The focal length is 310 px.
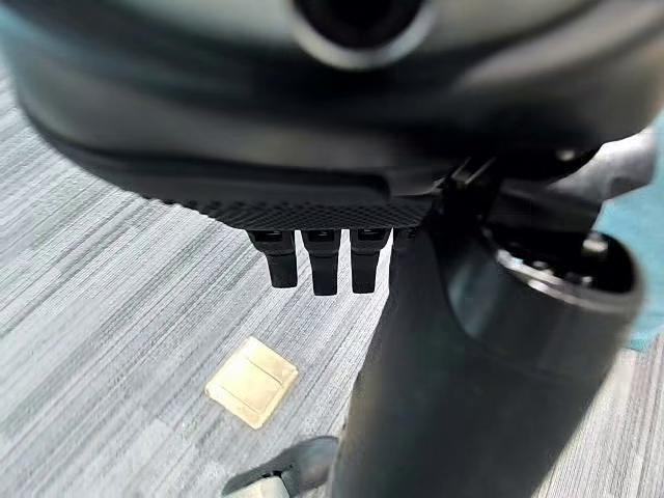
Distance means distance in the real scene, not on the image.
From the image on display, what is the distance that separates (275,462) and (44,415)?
39.3cm

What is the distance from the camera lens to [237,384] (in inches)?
22.09

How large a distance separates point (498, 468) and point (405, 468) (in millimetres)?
22

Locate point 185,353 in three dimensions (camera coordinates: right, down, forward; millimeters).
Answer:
(-293, 167, 571)

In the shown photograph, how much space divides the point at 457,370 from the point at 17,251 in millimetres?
864

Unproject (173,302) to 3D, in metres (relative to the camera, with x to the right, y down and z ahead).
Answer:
(-0.332, 0.079, 0.604)

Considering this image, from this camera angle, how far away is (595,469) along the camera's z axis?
0.590 meters

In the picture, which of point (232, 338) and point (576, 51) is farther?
point (232, 338)

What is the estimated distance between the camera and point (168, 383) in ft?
1.806

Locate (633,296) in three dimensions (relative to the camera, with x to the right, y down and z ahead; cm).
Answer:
(4.8, 0.6, 5.2)

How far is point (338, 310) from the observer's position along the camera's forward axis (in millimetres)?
640

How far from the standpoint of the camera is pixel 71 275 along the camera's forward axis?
0.606 m

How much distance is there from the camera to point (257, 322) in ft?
1.990

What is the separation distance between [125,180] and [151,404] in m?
0.615

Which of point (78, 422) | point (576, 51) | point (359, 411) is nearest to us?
point (576, 51)

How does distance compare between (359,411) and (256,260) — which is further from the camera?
(256,260)

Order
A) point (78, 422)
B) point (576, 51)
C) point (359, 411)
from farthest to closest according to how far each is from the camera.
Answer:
point (78, 422) > point (359, 411) > point (576, 51)

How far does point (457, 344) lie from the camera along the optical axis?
0.061 m

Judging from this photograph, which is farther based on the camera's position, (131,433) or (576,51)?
(131,433)

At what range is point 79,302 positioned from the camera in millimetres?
588

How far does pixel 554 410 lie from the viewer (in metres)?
0.060

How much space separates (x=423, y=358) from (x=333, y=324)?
1.878 feet

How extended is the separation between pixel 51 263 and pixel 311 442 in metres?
0.602
